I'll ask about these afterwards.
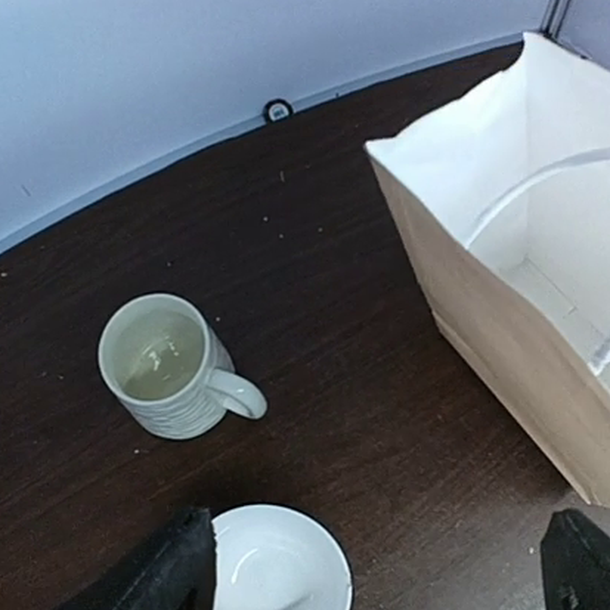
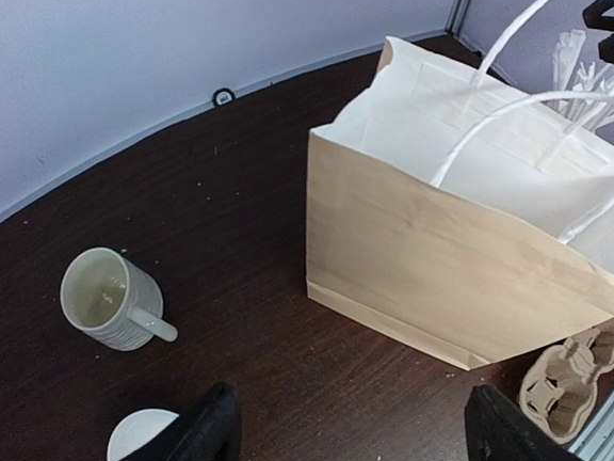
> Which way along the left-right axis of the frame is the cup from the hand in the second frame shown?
Left
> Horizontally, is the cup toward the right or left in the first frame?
Left
